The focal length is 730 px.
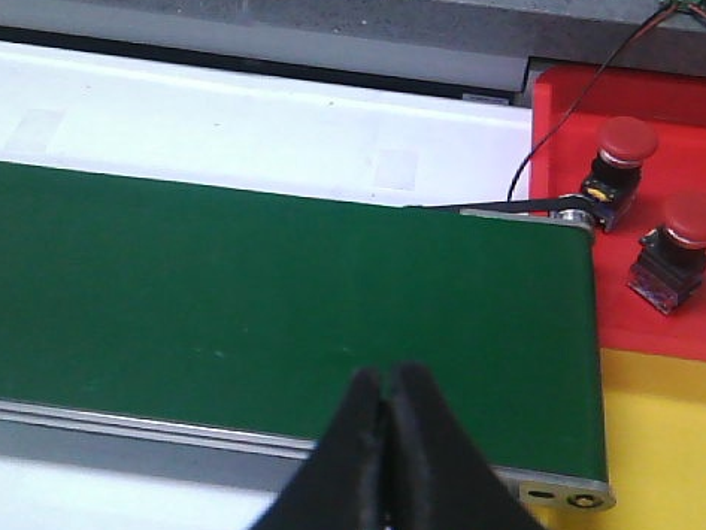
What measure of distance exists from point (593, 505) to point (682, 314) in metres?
0.176

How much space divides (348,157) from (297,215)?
0.140 m

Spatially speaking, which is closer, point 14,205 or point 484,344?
point 484,344

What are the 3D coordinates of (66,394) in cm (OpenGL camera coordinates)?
(-13.5, -6.1, -36.1)

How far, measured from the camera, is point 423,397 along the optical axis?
10.1 centimetres

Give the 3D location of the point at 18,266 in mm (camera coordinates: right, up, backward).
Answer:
(-179, 0, -407)

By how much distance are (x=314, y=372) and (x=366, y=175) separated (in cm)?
21.2

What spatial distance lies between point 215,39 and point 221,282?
279 millimetres

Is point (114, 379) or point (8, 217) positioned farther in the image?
point (8, 217)

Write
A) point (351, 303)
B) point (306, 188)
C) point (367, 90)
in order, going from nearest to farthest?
point (351, 303)
point (306, 188)
point (367, 90)

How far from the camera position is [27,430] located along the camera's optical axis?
1.404 feet

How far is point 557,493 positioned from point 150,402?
19.4 cm

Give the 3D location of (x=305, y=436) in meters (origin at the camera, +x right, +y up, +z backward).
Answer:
(-0.022, -0.079, -0.347)

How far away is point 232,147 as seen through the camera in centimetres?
56.0

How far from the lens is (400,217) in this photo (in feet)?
1.393

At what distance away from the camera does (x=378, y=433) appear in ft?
0.303

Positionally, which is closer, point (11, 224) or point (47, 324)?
point (47, 324)

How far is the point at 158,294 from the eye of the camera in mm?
394

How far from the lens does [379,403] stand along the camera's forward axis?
10.0 centimetres

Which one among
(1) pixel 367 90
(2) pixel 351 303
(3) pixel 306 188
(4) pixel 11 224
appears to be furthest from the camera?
(1) pixel 367 90

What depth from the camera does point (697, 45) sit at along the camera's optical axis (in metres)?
0.504

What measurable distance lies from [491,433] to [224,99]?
1.200ft

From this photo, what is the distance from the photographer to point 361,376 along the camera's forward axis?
112 millimetres
